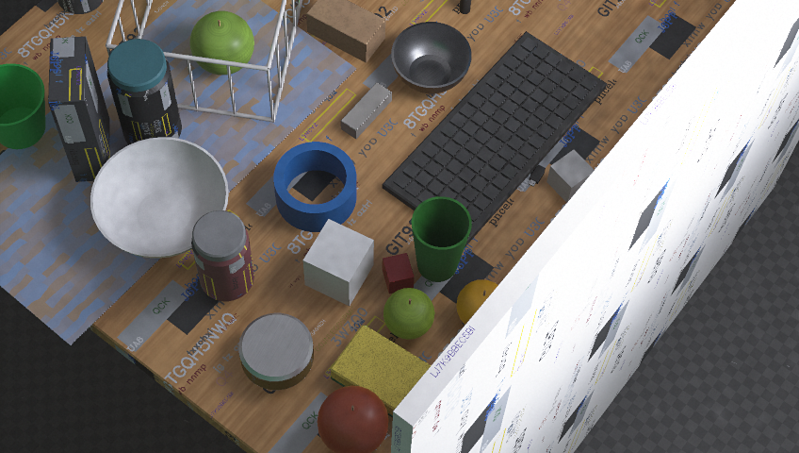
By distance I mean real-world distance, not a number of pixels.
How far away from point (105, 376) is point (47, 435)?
13.8 centimetres

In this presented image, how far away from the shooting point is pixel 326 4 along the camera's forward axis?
71.81 inches

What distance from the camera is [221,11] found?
5.844ft

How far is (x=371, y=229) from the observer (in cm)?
171.5

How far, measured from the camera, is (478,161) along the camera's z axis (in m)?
1.745

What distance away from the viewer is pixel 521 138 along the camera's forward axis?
69.48 inches

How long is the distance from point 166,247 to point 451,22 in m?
0.493

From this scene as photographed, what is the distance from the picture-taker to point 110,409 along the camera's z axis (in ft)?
7.778

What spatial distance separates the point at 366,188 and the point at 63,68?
1.293ft

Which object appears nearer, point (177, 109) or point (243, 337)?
point (243, 337)

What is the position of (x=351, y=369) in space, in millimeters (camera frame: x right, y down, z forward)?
(-54, 162, 1596)

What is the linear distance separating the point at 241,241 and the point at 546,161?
0.422 metres

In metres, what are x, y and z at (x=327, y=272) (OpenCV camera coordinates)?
(-0.083, 0.053, 1.615)

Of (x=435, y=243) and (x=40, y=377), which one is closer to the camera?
(x=435, y=243)

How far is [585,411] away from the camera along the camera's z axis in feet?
7.001

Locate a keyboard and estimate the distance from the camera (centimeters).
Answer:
(497,131), 177.0 centimeters

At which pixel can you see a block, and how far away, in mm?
[338, 262], 1620 mm

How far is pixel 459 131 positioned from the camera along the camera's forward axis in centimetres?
176.5

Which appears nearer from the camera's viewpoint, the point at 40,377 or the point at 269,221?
the point at 269,221
